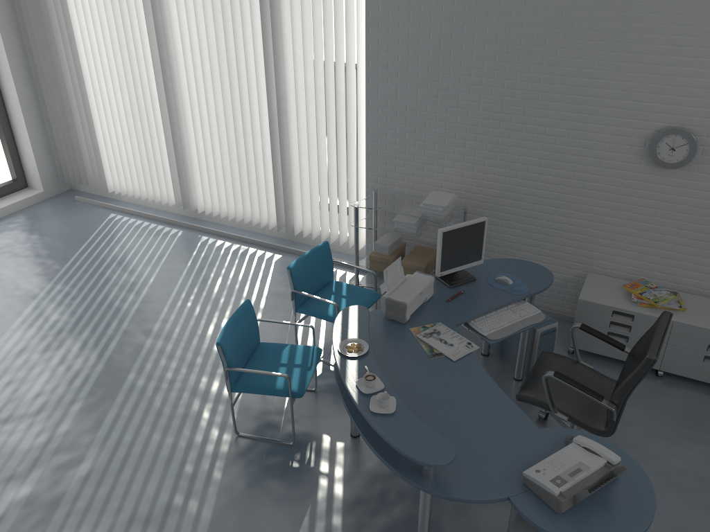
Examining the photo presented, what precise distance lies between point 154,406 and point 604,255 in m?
3.41

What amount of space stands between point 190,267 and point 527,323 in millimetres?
3357

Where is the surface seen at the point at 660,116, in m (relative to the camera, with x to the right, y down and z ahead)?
(2.00, -0.98, 4.03)

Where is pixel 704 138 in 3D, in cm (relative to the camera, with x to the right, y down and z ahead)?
(226, -83, 397)

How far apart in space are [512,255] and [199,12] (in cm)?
346

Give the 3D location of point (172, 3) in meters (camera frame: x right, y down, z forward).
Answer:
(-1.64, -2.37, 5.54)

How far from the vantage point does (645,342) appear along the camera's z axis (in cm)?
331

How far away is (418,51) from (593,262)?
207 centimetres

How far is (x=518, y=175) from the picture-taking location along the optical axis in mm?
4648

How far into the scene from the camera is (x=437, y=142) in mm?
4841

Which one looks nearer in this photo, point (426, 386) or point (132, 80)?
point (426, 386)

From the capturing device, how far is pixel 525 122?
4.45 meters

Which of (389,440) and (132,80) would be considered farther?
(132,80)

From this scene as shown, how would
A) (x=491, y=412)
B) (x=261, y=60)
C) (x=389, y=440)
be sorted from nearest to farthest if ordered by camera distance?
(x=389, y=440) < (x=491, y=412) < (x=261, y=60)

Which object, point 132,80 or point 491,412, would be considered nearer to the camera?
point 491,412

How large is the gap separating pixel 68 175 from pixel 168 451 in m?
4.74

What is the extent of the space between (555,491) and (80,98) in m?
6.26

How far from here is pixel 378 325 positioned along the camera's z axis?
360cm

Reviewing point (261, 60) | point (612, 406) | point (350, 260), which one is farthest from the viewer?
point (350, 260)

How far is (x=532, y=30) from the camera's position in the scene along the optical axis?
4164 mm

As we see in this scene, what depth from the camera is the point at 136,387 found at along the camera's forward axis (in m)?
4.29

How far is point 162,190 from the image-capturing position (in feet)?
21.8

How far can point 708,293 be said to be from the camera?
438cm
